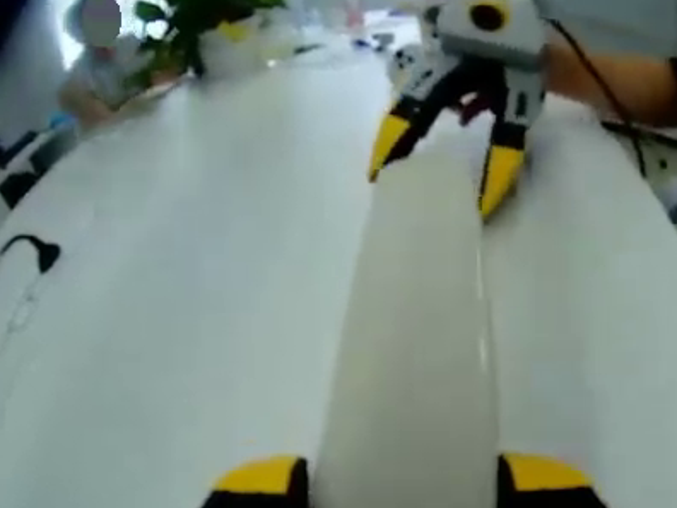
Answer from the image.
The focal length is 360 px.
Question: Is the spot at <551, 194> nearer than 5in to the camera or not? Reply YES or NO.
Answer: NO.

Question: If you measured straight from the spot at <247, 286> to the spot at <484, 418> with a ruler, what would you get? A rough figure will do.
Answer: 6in.

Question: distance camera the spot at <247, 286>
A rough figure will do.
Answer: 8in.

